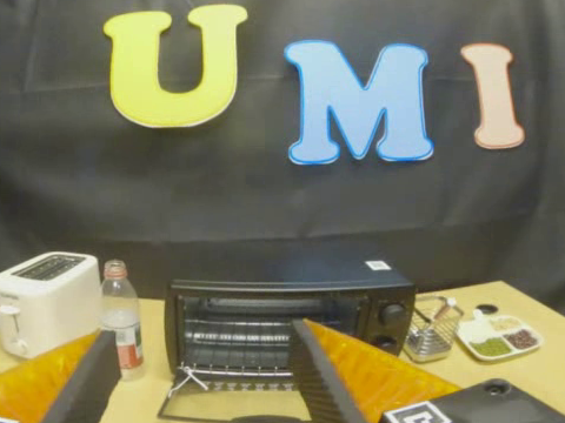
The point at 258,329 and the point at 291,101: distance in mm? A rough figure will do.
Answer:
555 mm
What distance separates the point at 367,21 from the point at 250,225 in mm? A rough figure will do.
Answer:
646 mm
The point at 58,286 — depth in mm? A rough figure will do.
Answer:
511 mm
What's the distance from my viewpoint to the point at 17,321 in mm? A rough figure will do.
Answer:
467 mm
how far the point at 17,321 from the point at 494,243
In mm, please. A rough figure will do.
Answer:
1114 mm
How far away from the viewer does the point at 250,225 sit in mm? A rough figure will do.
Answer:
854 mm
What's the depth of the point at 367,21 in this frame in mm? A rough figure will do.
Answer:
831 mm
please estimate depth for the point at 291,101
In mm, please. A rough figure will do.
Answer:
826 mm
